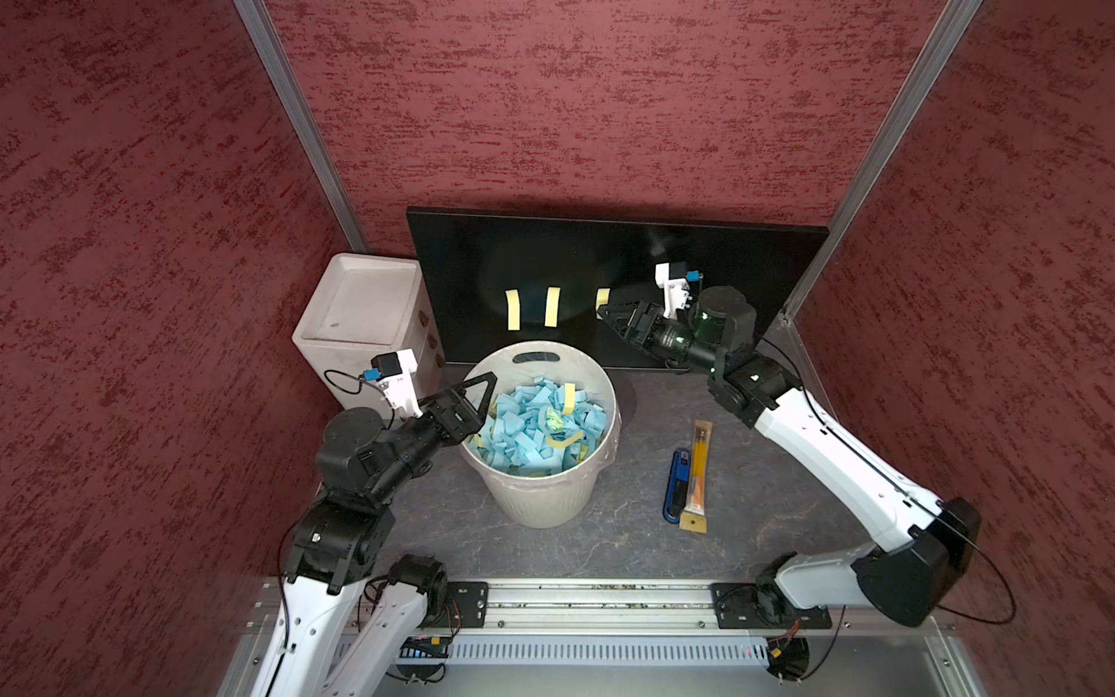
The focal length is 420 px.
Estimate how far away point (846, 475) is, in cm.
45.0
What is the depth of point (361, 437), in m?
0.431
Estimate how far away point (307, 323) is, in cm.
81.7
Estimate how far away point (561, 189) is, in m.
0.977
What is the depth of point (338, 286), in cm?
93.3
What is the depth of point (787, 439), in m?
0.500
